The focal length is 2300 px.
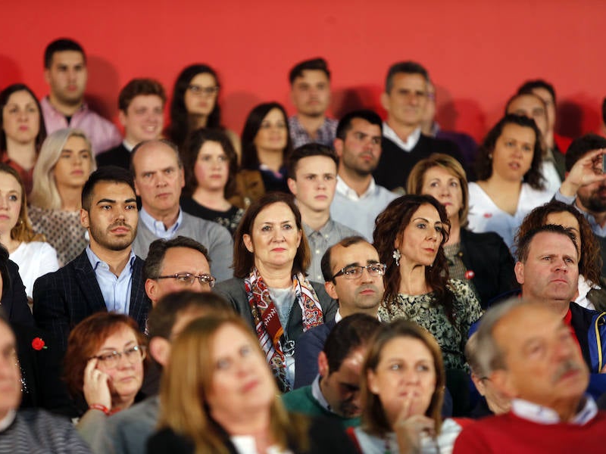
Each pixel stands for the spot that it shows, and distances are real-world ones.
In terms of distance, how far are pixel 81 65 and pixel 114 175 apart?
125 inches

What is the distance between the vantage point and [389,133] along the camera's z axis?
1238 cm

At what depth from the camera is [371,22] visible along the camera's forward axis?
44.7 ft

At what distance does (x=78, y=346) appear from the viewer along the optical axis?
690cm

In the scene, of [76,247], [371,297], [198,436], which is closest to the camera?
[198,436]

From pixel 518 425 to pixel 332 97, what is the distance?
7.83 metres

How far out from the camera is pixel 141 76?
43.0ft

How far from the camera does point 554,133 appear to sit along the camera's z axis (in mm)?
13575

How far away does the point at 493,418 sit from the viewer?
6.00m

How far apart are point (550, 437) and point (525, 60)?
8229 millimetres

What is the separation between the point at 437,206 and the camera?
363 inches

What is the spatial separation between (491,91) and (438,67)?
1.15 ft

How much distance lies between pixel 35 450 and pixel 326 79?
7.11 metres

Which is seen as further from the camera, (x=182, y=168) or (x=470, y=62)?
(x=470, y=62)

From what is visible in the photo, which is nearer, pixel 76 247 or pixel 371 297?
pixel 371 297

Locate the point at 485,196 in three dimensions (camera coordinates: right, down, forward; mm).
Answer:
(897, -151, 11347)

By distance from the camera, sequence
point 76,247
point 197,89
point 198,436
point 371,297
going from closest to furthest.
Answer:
point 198,436 < point 371,297 < point 76,247 < point 197,89

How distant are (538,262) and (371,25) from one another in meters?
5.45

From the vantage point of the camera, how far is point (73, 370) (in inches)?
273

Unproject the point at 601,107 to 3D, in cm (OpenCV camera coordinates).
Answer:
(181, -72, 1399)

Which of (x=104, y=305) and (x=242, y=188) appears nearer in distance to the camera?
(x=104, y=305)

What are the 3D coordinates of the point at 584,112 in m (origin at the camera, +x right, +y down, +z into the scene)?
(1.70, -0.69, 13.94)

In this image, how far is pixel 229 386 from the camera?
17.3ft
